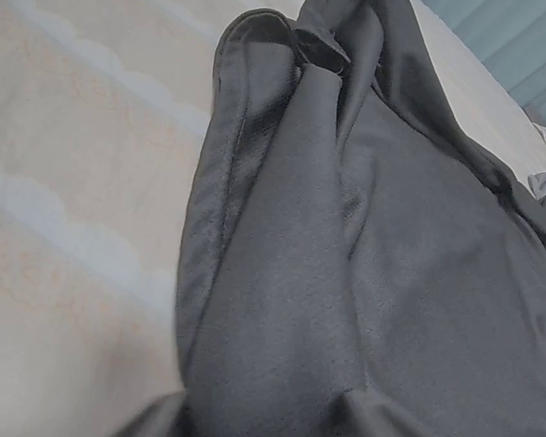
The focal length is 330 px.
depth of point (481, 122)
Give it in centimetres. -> 48.0 centimetres
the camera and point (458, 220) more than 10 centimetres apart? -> yes
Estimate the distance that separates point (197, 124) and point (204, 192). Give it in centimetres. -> 4.0 centimetres
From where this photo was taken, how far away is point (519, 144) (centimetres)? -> 64.7 centimetres
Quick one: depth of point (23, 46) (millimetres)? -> 110 millimetres
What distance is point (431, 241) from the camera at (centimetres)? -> 20.1 centimetres
